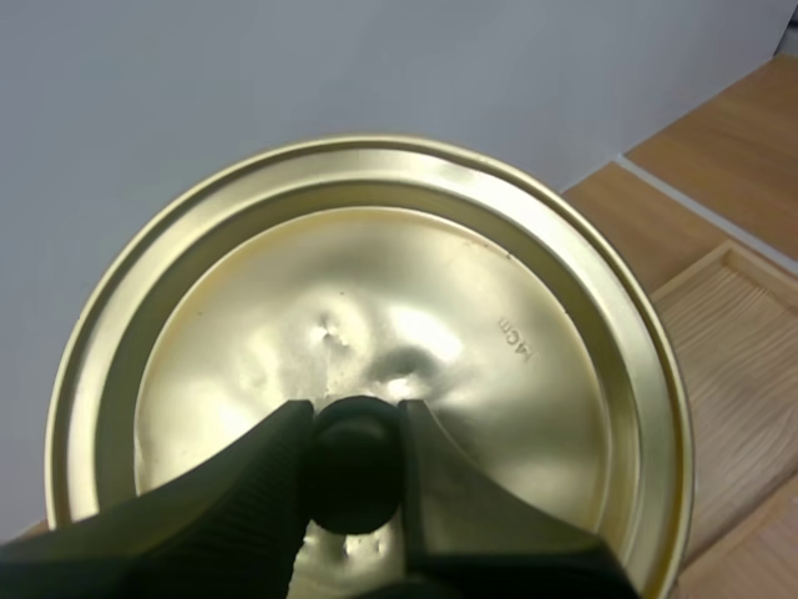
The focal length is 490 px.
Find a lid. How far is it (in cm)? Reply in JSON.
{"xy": [392, 268], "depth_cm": 14.3}
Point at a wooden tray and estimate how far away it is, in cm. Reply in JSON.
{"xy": [730, 308], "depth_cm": 39.8}
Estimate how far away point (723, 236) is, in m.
0.45
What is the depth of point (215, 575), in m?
0.07
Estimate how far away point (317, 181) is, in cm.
13.9
